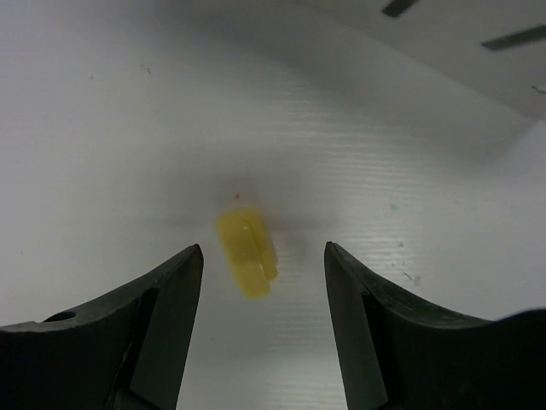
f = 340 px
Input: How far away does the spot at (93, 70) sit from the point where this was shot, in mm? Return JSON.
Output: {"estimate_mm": 163}
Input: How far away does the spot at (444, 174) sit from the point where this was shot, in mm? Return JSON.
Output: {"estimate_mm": 175}
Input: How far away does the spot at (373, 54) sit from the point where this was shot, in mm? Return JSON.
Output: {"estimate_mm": 159}
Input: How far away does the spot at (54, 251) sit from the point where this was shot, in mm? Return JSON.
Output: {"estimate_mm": 193}
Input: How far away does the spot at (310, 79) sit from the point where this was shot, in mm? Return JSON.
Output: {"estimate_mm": 163}
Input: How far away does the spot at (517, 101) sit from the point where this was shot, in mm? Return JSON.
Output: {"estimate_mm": 155}
